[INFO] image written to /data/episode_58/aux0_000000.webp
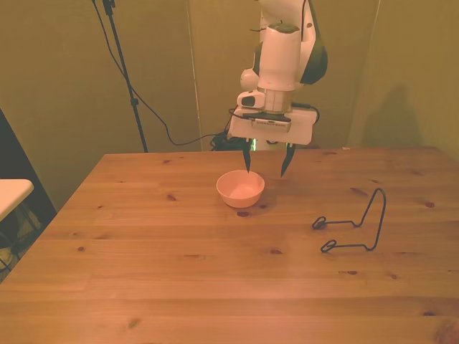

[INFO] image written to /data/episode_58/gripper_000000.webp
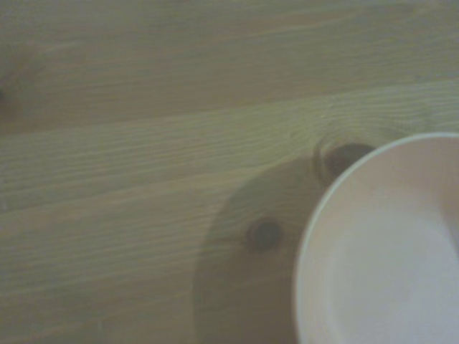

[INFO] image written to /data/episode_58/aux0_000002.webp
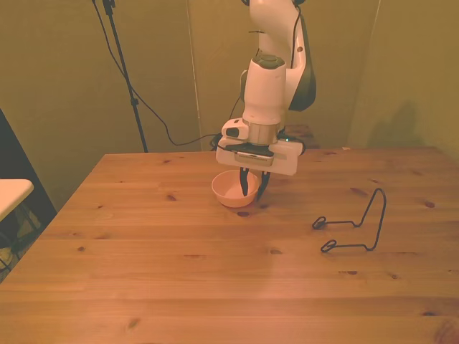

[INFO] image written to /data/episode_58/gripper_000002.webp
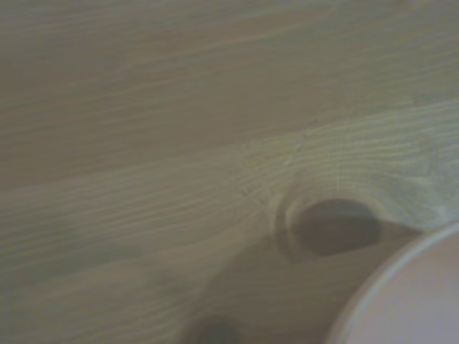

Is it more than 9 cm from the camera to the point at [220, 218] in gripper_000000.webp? Yes.
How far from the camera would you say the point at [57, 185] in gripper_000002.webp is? Approximately 15.6 cm.
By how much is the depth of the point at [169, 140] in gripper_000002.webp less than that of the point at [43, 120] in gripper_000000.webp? 5.4 cm.
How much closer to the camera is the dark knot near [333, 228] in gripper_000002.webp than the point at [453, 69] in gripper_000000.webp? 8.1 cm.
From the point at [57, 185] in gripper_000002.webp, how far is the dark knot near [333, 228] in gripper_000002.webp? Approximately 10.1 cm.
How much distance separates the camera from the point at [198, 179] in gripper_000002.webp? Approximately 16.1 cm.
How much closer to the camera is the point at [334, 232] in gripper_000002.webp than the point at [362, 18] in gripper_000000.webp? 8.2 cm.
